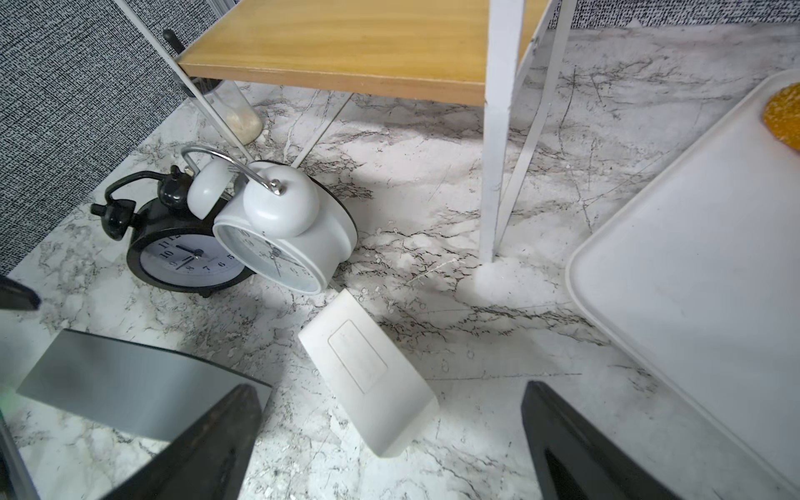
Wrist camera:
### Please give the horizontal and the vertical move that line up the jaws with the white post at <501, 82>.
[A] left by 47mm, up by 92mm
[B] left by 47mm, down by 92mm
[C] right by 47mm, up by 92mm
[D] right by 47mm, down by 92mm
C

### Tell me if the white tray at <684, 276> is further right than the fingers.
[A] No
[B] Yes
B

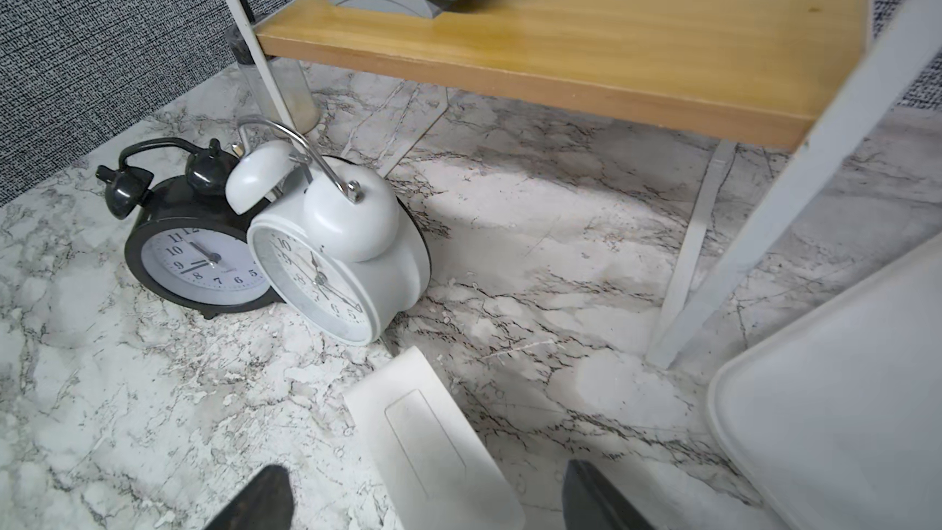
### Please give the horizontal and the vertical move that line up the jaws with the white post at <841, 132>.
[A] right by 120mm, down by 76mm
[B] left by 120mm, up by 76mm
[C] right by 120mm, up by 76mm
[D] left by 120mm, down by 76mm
C

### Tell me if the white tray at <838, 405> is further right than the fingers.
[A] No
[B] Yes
B

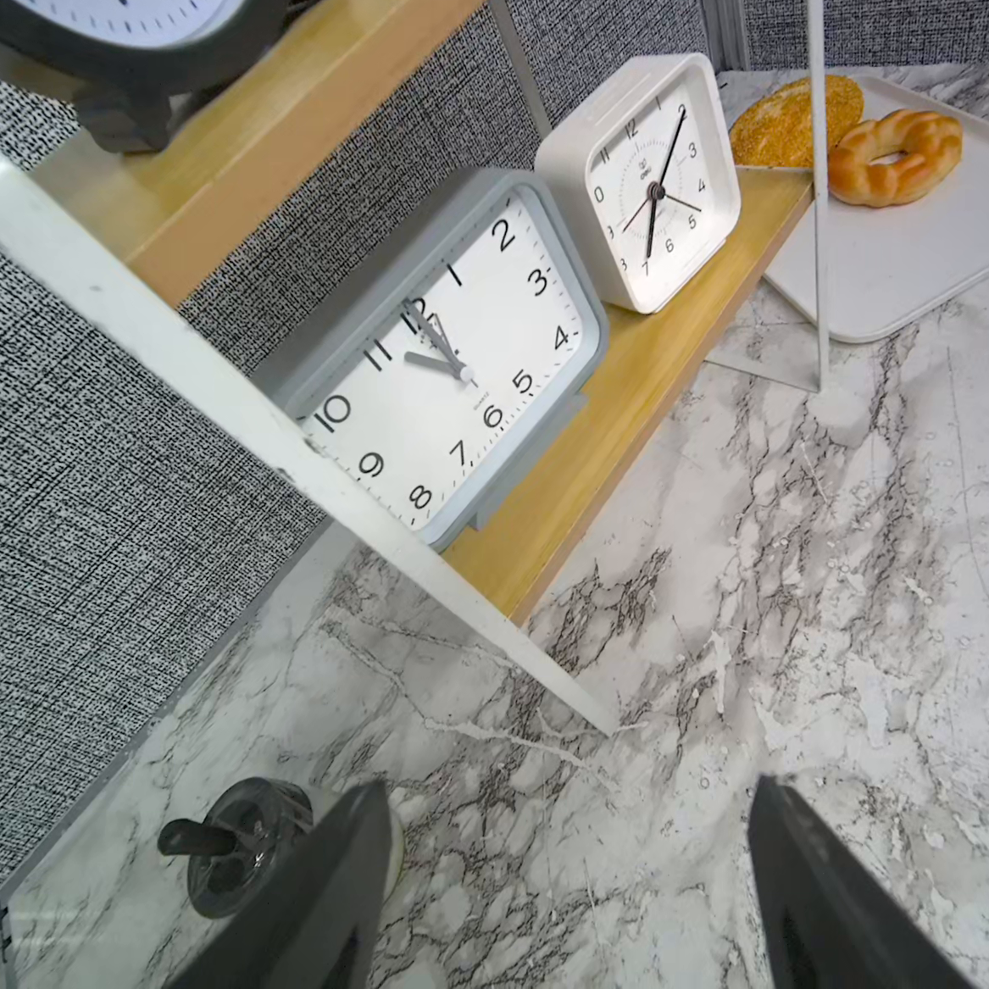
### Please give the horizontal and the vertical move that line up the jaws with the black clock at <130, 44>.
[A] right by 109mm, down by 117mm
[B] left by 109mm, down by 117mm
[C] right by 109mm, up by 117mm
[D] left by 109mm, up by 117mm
D

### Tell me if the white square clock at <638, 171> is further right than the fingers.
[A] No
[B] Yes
B

